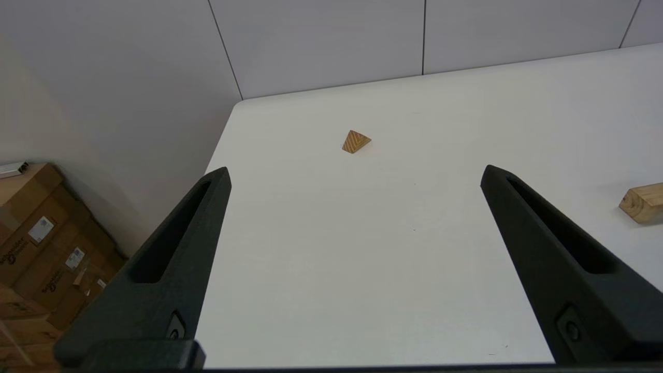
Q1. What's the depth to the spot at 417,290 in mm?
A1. 349 millimetres

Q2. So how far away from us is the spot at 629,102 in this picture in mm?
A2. 548 millimetres

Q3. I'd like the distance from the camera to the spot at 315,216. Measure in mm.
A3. 448 millimetres

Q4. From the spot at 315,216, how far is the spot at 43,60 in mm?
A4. 722 millimetres

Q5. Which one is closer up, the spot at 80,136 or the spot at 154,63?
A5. the spot at 154,63

